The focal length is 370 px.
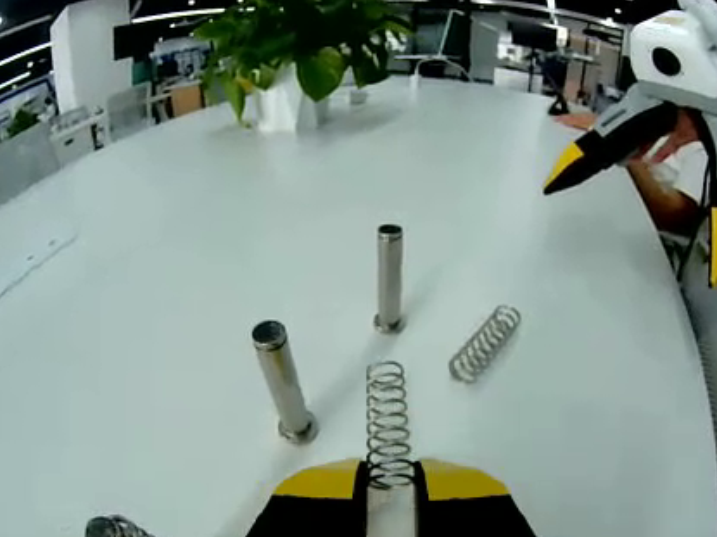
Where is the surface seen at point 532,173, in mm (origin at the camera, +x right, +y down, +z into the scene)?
(219, -125, 418)

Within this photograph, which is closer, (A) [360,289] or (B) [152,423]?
(B) [152,423]

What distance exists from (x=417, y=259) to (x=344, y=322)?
0.078 metres

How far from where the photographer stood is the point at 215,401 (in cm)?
15.8

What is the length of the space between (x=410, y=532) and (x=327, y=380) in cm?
8.2

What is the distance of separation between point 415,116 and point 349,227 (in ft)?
1.664

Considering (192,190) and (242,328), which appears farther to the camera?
(192,190)

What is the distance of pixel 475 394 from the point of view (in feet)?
0.516

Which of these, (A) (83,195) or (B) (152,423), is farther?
(A) (83,195)

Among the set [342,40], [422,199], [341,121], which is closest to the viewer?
[422,199]

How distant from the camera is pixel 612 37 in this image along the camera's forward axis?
12.242ft

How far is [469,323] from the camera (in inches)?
7.75

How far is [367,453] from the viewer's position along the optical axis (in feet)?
0.444

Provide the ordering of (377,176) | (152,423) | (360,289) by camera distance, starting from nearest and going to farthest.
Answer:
(152,423) < (360,289) < (377,176)

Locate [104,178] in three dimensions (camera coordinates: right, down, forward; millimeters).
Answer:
(-448, -169, 520)

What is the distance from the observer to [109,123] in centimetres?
225.7

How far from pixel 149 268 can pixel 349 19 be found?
0.469 m

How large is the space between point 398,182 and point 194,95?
4360 millimetres

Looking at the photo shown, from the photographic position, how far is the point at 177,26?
461.6 cm

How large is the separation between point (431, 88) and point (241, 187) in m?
1.049

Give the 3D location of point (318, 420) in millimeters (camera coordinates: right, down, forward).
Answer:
(-18, 66, 150)

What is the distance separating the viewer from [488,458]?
0.129 m

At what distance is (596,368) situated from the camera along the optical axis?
6.36 inches
